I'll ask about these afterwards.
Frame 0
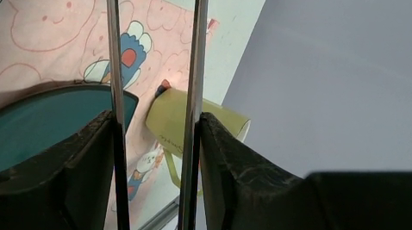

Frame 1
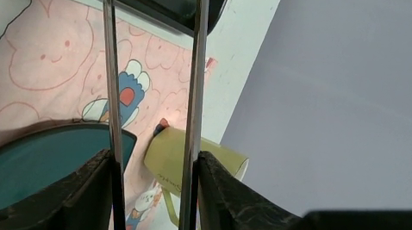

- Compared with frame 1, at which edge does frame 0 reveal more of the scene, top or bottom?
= bottom
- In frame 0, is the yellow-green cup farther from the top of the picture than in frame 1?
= no
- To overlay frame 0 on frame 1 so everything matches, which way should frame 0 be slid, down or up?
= down
